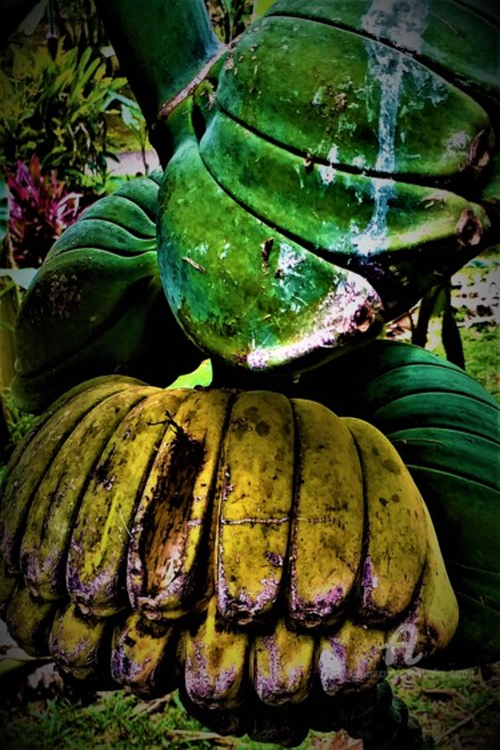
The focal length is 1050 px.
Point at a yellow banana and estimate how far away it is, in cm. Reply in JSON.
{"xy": [254, 505], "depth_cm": 61.4}
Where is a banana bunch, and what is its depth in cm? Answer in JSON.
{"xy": [100, 303], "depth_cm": 75.8}
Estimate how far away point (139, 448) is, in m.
0.64
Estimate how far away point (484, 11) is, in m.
0.59
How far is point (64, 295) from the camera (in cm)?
75.7
